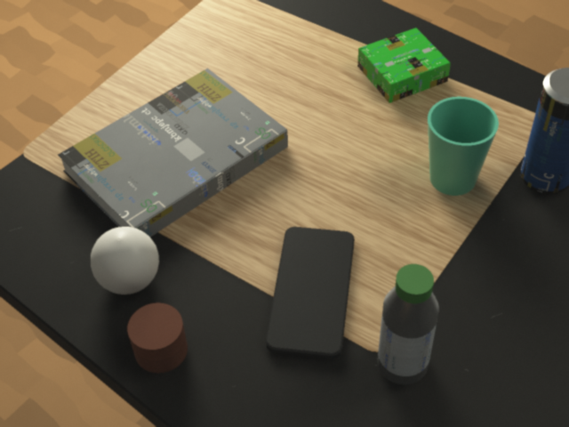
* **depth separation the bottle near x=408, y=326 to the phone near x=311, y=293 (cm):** 13
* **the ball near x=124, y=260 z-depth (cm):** 81
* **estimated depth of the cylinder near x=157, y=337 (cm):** 77
